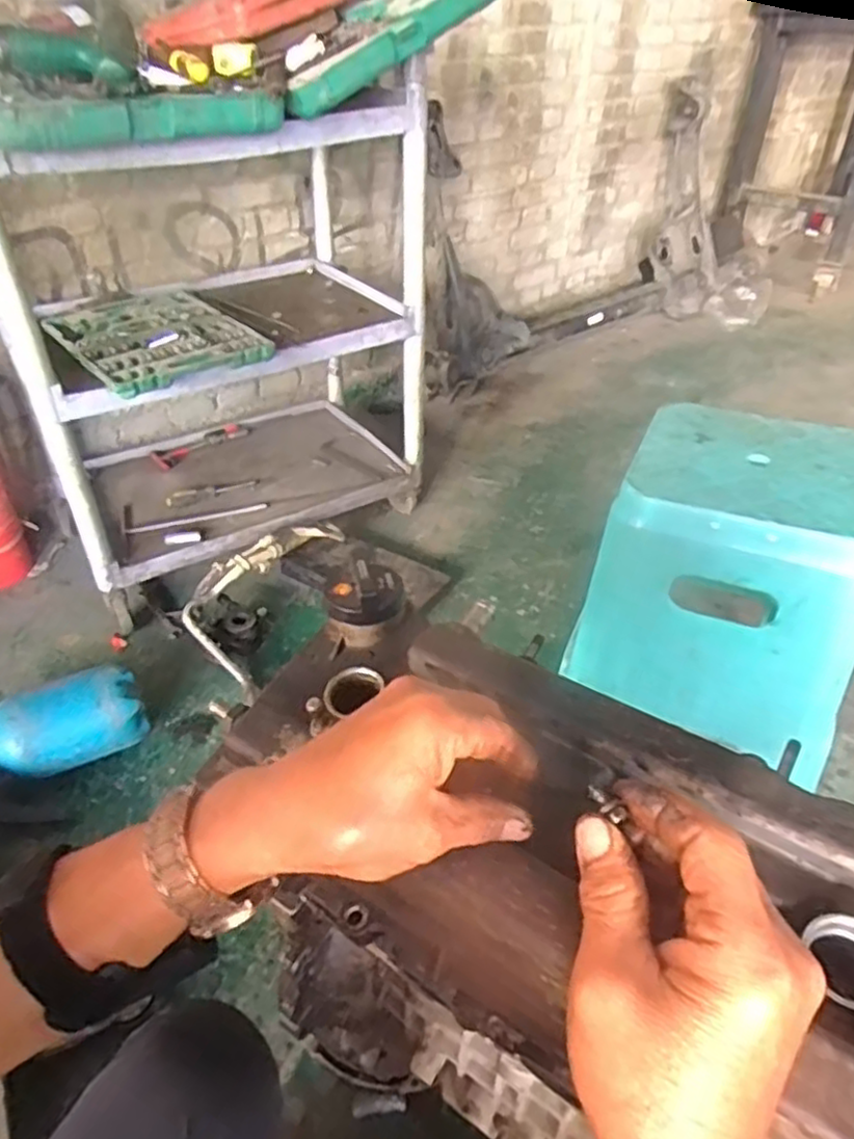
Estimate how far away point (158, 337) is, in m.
1.230
